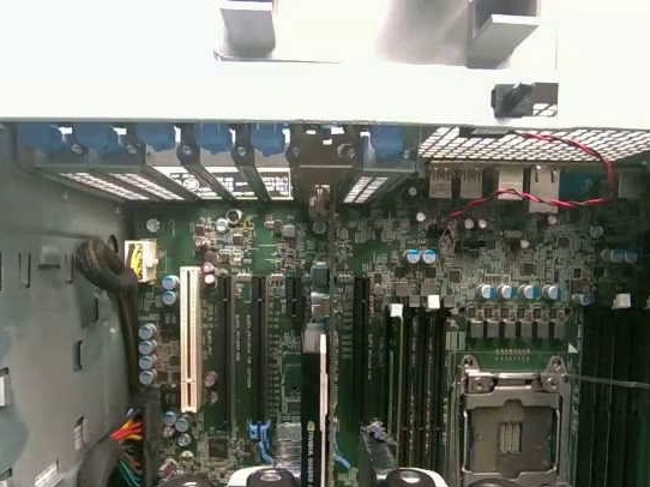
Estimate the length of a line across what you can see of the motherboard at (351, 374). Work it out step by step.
True size ≈ 26.4 cm
Edge pixels: (162, 398), (586, 345)
Size in the image = sqrt((586 - 162)^2 + (398 - 345)^2) = 427 px
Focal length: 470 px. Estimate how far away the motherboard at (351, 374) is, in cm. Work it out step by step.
Distance = focal length * true size / size in the image = 470 * 26.4 / 427 = 29.1 cm
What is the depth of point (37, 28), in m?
0.29
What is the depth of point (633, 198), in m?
0.27
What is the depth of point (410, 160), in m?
0.18
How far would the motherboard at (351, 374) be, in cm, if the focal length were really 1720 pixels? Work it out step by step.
Distance = focal length * true size / size in the image = 1720 * 26.4 / 427 = 106.3 cm
